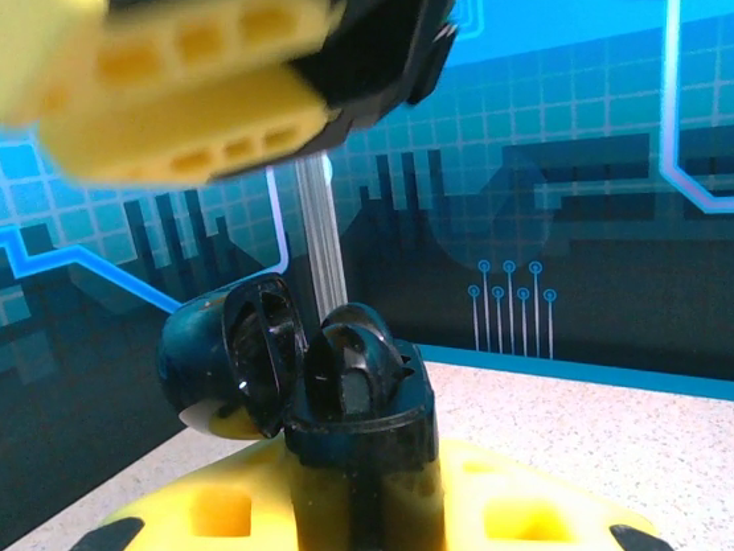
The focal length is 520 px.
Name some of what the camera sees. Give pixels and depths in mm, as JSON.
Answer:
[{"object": "black charging case", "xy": [356, 453], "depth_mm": 60}]

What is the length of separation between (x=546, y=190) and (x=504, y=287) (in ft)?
0.49

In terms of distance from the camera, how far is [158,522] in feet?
0.20

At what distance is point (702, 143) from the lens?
1.839 feet

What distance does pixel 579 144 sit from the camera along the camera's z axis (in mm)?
628

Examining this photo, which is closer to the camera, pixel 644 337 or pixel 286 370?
pixel 286 370

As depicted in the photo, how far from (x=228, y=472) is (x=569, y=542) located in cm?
4.5

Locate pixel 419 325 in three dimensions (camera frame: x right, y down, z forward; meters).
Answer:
(0.085, 0.081, 0.831)

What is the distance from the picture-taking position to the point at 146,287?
0.61m

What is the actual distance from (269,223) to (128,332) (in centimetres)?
27.1

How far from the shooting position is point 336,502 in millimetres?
61

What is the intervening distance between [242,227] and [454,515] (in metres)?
0.71

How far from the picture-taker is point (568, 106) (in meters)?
0.62

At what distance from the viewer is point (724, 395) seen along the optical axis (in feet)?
1.91

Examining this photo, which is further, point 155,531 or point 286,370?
point 286,370

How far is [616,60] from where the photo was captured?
58.2cm

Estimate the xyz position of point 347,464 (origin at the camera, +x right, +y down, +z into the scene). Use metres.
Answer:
(-0.002, 0.022, 0.060)

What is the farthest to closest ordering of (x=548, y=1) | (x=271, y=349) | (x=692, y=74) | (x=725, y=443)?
(x=548, y=1)
(x=692, y=74)
(x=725, y=443)
(x=271, y=349)
